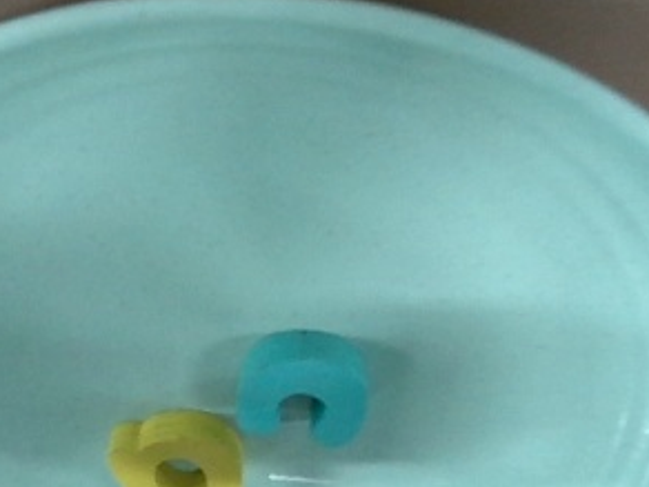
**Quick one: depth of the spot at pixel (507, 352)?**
about 164 millimeters

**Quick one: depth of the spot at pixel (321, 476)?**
about 180 millimeters

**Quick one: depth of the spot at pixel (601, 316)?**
about 158 millimeters

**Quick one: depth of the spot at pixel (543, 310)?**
about 158 millimeters

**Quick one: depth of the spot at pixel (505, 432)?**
about 175 millimeters

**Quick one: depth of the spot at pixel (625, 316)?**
about 158 millimeters

